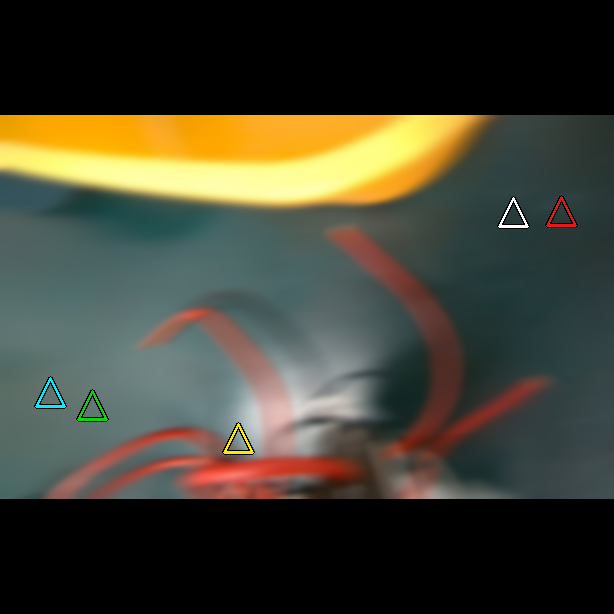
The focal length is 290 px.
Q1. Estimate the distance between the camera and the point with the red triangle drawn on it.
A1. about 8.2 cm

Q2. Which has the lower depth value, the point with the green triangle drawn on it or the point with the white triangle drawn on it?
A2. the point with the white triangle drawn on it

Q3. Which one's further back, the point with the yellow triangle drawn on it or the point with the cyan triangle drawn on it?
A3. the point with the cyan triangle drawn on it

